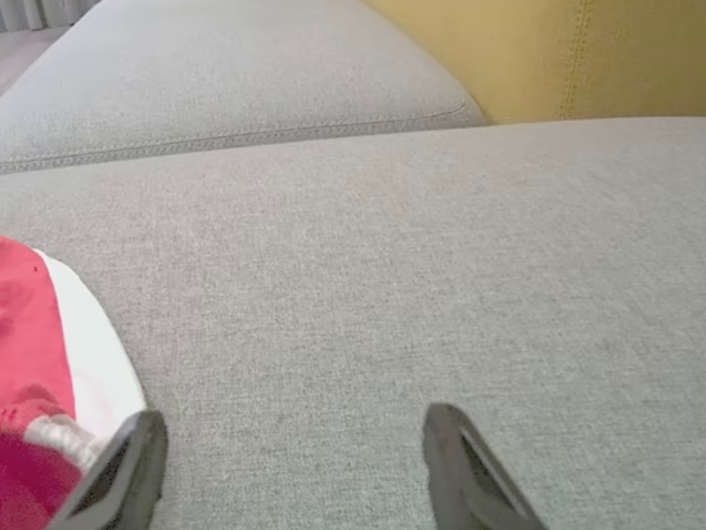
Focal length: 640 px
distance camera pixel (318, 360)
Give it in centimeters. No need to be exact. 23
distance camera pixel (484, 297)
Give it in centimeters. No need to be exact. 27
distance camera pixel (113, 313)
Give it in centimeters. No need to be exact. 25
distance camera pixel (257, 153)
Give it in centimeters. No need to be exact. 44
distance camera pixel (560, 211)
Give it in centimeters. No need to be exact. 34
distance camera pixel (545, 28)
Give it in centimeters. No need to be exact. 63
